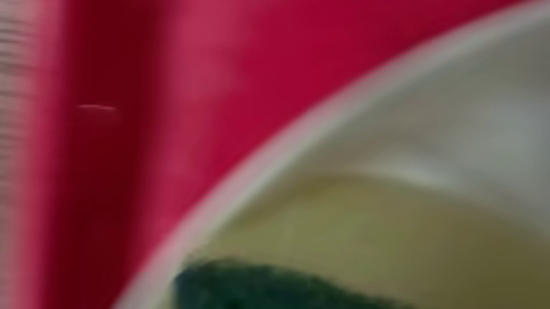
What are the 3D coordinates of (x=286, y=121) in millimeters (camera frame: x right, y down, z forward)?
(2, -5, 94)

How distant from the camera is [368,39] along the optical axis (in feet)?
0.302

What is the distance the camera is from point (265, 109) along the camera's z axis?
94 mm

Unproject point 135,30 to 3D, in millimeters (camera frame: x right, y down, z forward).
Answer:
(-20, -18, 94)

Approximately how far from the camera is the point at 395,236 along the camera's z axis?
95 mm

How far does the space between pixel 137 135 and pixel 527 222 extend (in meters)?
0.061

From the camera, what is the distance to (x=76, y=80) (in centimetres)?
9.5

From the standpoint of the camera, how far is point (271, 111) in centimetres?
9.4

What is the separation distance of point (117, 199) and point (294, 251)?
2.8cm

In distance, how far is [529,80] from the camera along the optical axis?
0.301ft

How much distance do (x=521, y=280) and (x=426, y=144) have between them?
0.089 ft

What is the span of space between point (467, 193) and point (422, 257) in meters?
0.012

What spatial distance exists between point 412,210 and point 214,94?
3.4cm

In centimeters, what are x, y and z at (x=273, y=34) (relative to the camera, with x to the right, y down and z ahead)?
(0.0, -1.7, 9.3)

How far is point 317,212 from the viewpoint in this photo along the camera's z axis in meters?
0.095

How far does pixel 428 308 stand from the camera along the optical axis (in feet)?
0.316

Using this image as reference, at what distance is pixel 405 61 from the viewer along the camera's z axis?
0.302 ft

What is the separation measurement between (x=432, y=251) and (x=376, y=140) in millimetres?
19
